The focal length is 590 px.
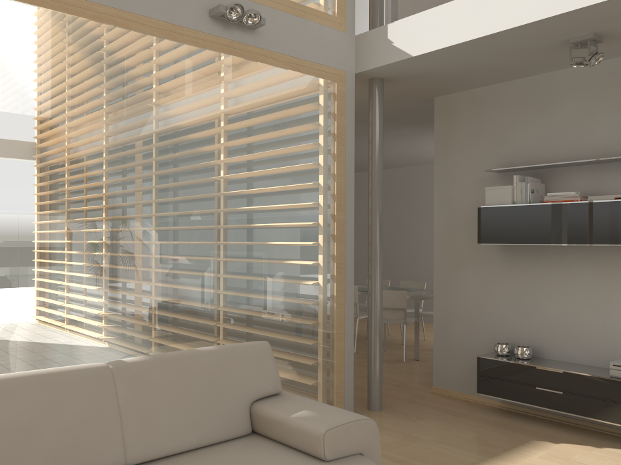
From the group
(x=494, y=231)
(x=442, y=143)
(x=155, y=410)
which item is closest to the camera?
(x=155, y=410)

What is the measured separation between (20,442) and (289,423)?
3.61 ft

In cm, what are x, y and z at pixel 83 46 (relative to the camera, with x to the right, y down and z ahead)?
(-125, -103, 328)

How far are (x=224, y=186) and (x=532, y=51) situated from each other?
2.33 meters

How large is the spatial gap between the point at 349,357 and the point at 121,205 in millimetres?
2179

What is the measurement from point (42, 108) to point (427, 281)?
26.1 feet

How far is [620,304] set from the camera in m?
4.24

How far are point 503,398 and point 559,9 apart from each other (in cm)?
281

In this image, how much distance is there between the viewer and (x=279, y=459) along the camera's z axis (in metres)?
2.54

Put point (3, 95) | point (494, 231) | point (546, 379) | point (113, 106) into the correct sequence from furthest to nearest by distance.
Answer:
1. point (494, 231)
2. point (546, 379)
3. point (113, 106)
4. point (3, 95)

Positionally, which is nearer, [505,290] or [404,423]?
[404,423]

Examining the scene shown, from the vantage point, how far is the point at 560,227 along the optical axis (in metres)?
4.27

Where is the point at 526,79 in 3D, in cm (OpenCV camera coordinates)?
(174, -123, 480)

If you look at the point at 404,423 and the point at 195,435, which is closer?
the point at 195,435

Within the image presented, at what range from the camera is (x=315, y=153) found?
14.5ft

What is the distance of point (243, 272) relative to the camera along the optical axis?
398 centimetres

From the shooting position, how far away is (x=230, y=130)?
3920mm

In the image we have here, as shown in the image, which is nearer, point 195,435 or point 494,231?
point 195,435

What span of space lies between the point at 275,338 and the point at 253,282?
0.44m

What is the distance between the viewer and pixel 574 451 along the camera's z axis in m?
3.87

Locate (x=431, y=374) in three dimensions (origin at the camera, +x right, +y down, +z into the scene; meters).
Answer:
(1.25, 1.47, 6.12)

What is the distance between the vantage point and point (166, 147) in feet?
11.8

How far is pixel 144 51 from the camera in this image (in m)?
3.52
